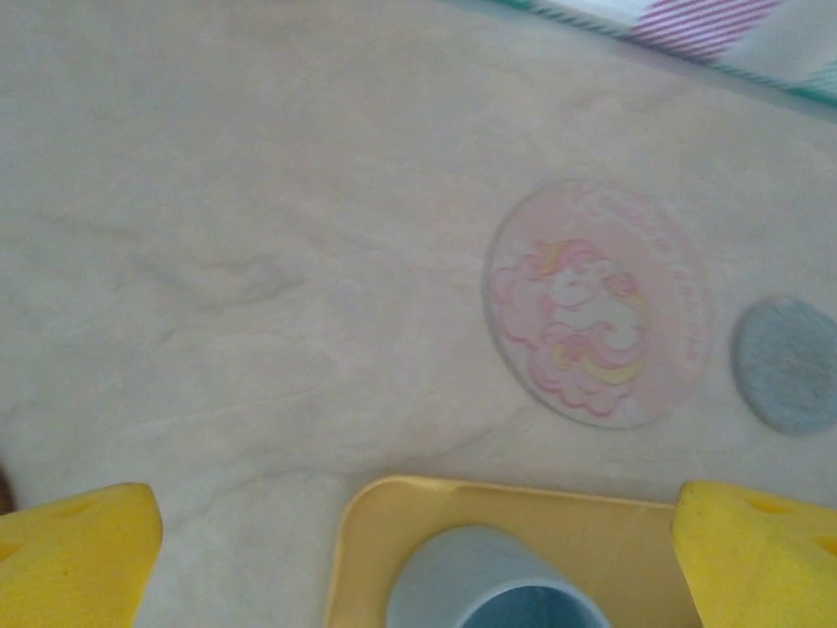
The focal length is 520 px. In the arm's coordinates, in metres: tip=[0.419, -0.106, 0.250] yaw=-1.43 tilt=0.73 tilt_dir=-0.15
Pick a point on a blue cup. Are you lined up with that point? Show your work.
Blue cup: pixel (475, 576)
Going straight down, the gripper lands at: (317, 462)
Offset right in the picture ≈ 0.071 m
Offset up in the picture ≈ -0.050 m
Picture right, in the arm's axes = (cos(yaw), sin(yaw)) = (cos(-1.43), sin(-1.43)) = (0.140, -0.990)
Picture up, in the arm's axes = (-sin(yaw), cos(yaw)) = (0.990, 0.140)
Move = offset right * picture right + offset up * picture up = 0.071 * (0.140, -0.990) + (-0.050) * (0.990, 0.140) = (-0.040, -0.077) m
Goal = tip + move = (0.419, -0.106) + (-0.040, -0.077) = (0.379, -0.183) m
Length of the move = sqrt((-0.040)^2 + (-0.077)^2) = 0.087 m
Lined up (within 0.02 m)? 0.087 >= 0.02, so no
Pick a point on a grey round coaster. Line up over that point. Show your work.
Grey round coaster: pixel (786, 339)
Going straight down, the gripper lands at: (317, 462)
Offset right in the picture ≈ 0.352 m
Offset up in the picture ≈ 0.085 m
Picture right, in the arm's axes = (cos(yaw), sin(yaw)) = (cos(-1.43), sin(-1.43)) = (0.140, -0.990)
Picture up, in the arm's axes = (-sin(yaw), cos(yaw)) = (0.990, 0.140)
Move = offset right * picture right + offset up * picture up = 0.352 * (0.140, -0.990) + 0.085 * (0.990, 0.140) = (0.133, -0.337) m
Goal = tip + move = (0.419, -0.106) + (0.133, -0.337) = (0.552, -0.443) m
Length of the move = sqrt(0.133^2 + (-0.337)^2) = 0.362 m
Lined up before moving (within 0.02 m)? 0.362 >= 0.02, so no
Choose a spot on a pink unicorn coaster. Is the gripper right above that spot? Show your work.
Pink unicorn coaster: pixel (597, 295)
Going straight down, the gripper lands at: (317, 462)
Offset right in the picture ≈ 0.193 m
Offset up in the picture ≈ 0.113 m
Picture right, in the arm's axes = (cos(yaw), sin(yaw)) = (cos(-1.43), sin(-1.43)) = (0.140, -0.990)
Picture up, in the arm's axes = (-sin(yaw), cos(yaw)) = (0.990, 0.140)
Move = offset right * picture right + offset up * picture up = 0.193 * (0.140, -0.990) + 0.113 * (0.990, 0.140) = (0.139, -0.175) m
Goal = tip + move = (0.419, -0.106) + (0.139, -0.175) = (0.558, -0.281) m
Length of the move = sqrt(0.139^2 + (-0.175)^2) = 0.223 m
Lined up (within 0.02 m)? 0.223 >= 0.02, so no
